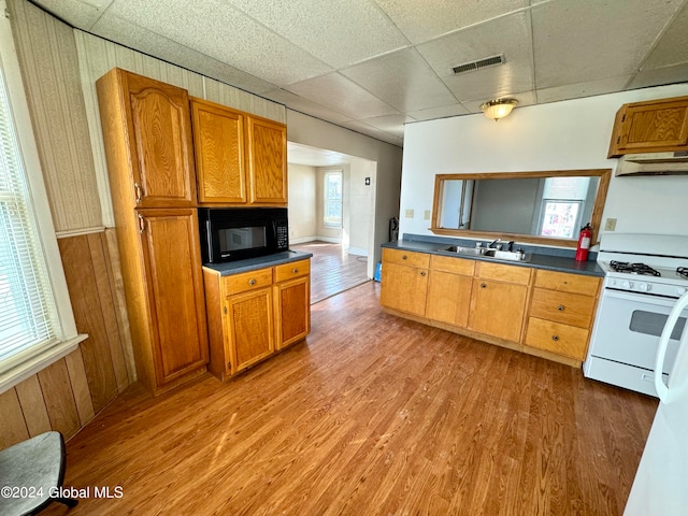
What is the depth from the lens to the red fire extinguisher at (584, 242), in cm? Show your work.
Edge pixels: (588, 222), (580, 261)
True size parallel to the image plane ≈ 36.5 cm
Apparent size = √((588 − 580)² + (261 − 222)²) = 40 px
Focal length ≈ 280 px
Depth = focal length × true size ÷ apparent size = 280 × 36.5 ÷ 40 = 255.5 cm
